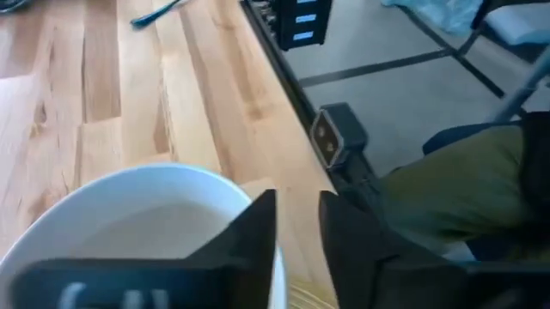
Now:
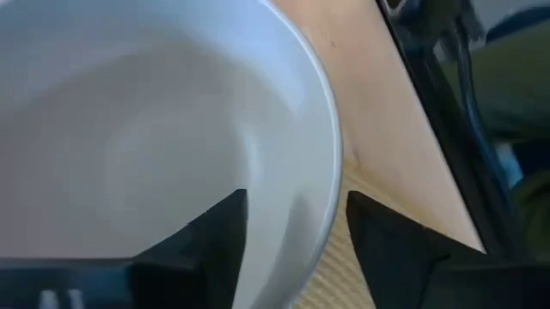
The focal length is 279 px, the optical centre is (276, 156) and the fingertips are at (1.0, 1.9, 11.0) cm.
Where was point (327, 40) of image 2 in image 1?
[285, 187]
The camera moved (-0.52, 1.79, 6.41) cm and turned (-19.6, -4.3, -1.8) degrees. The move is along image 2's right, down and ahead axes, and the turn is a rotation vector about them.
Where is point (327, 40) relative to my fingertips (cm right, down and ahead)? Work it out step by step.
Match in image 1: (285, 187)
Lens distortion: small
With the camera's turn undone = (285, 187) rotated by (19.6, 4.3, 1.8) degrees = (307, 91)
Parallax in y = 91 - 40 = 51 px
Pixels from centre = 91 - 156 = -65 px
Depth = (focal length * move down - pixels from centre * move ahead) / parallax = (279 * 1.79 - (-65) * 6.41) / 51 = (499.41 - (-416.65)) / 51 = 916.06 / 51 = 18.0 cm
Right of the camera = (x - centre x) * depth / focal length = (327 - 276) * 18.0 / 279 = 3.3 cm
Down from the camera = (y - centre y) * depth / focal length = (40 - 156) * 18.0 / 279 = -7.5 cm
Offset = (right, down, depth) - fingertips = (3.3, -7.5, 18.0) - (1.0, 1.9, 11.0) = (2.3, -9.4, 7.0) cm
Between the fingers? no
